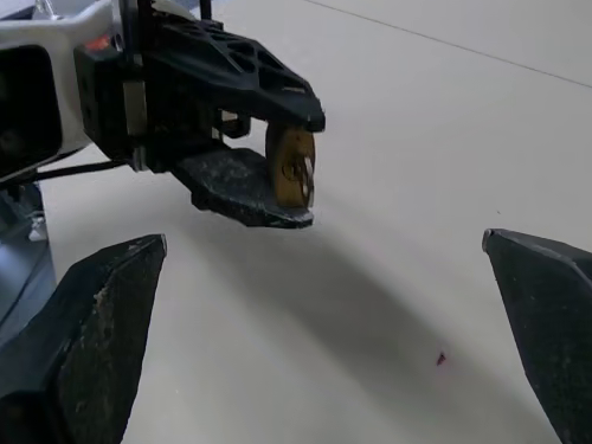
Between pixel column 121, row 346 and pixel column 333, row 8, the nearer to the camera turns out to be pixel column 121, row 346.
Between pixel column 351, row 264 and pixel column 222, row 150, the nearer to the camera turns out to be pixel column 222, row 150.
Between pixel column 278, row 388 and pixel column 288, row 303, the nearer to the camera turns out to be pixel column 278, row 388.
As the crow flies, pixel column 222, row 150 to pixel column 12, row 50 is 6.9 centimeters.
Judging by eye, pixel column 12, row 50 is 13.2 centimeters from the camera.
